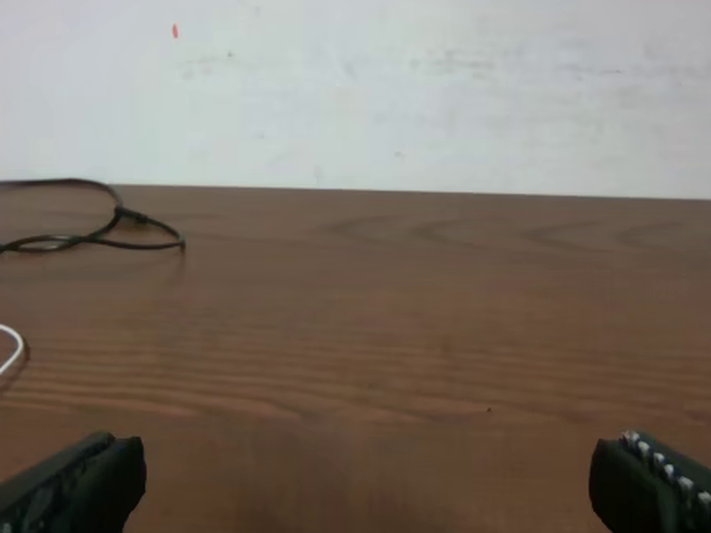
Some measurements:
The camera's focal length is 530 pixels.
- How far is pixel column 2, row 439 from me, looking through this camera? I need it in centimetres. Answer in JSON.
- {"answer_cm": 30.3}
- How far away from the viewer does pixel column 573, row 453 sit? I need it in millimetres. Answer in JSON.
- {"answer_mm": 294}
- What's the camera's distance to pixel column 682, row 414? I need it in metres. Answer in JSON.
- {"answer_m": 0.320}
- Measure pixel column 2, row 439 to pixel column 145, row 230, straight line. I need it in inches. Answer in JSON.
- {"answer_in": 10.2}
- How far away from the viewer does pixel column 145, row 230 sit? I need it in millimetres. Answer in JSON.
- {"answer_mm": 526}
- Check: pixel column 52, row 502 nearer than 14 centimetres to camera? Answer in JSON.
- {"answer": true}
